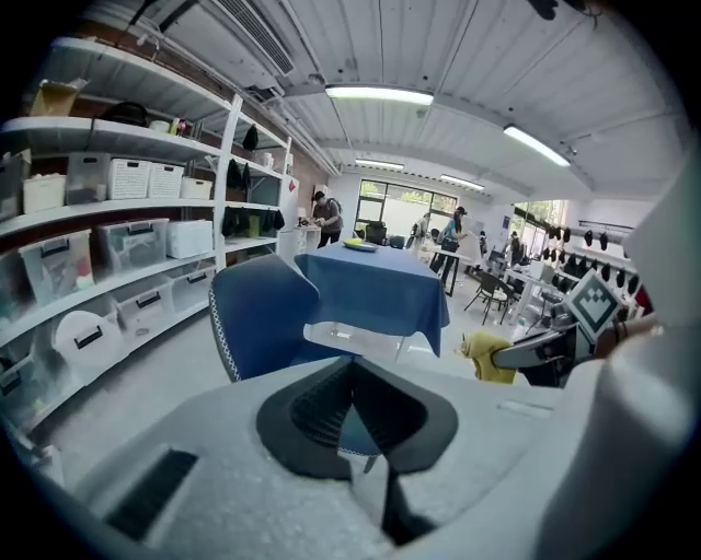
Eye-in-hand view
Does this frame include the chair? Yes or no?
yes
